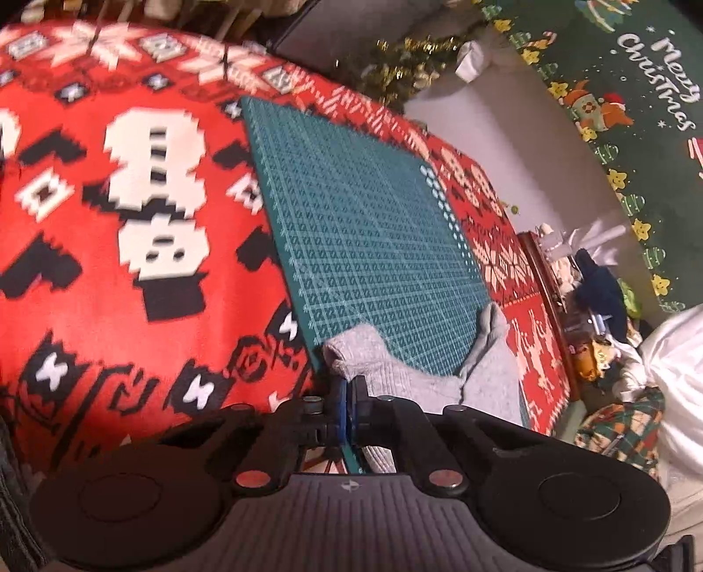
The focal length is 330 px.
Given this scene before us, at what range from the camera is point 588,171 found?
2.833 ft

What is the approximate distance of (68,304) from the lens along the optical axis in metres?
0.104

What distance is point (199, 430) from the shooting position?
0.079 meters

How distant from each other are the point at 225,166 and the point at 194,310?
0.100 metres

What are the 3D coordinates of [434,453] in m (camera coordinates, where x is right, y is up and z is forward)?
(0.019, -0.033, 0.068)

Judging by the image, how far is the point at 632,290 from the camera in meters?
0.797

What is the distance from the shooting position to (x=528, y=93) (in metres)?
0.967

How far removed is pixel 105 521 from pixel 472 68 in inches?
62.16

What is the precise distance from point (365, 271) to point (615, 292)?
89.4 cm

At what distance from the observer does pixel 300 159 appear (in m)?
0.236

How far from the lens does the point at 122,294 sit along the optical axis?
0.403ft

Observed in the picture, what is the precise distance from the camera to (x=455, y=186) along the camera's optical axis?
475 millimetres

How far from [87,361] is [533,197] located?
1334mm

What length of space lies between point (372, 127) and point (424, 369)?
285 millimetres

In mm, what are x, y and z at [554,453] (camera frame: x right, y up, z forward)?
(47, -33, 59)

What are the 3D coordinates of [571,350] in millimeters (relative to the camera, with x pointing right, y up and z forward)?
(624, -117, 769)

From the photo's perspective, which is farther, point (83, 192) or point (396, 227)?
point (396, 227)

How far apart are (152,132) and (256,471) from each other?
198 mm

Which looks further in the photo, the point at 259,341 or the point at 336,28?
the point at 336,28

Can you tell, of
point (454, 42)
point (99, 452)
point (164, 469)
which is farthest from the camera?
point (454, 42)

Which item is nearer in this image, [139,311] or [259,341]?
[139,311]

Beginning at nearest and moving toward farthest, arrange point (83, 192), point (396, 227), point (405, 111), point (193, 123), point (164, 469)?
point (164, 469) < point (83, 192) < point (193, 123) < point (396, 227) < point (405, 111)

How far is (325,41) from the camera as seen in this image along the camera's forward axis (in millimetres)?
1199
